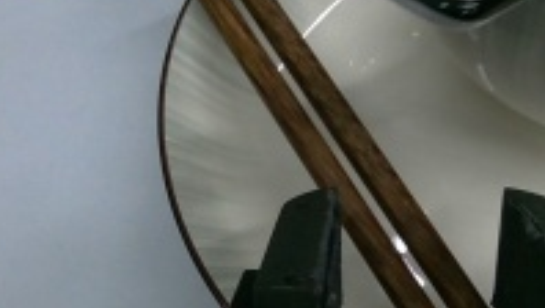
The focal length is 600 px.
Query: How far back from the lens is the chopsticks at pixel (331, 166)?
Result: 10.1 cm.
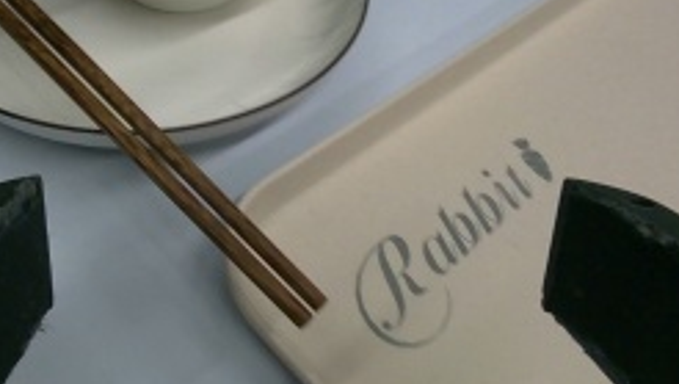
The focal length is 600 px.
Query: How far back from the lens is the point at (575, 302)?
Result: 9.7 cm.
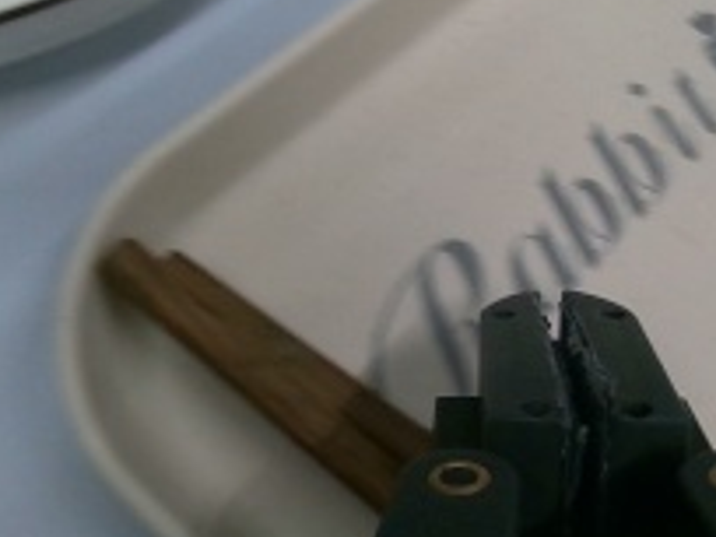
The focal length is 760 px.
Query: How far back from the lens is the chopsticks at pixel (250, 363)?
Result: 11.3 cm.
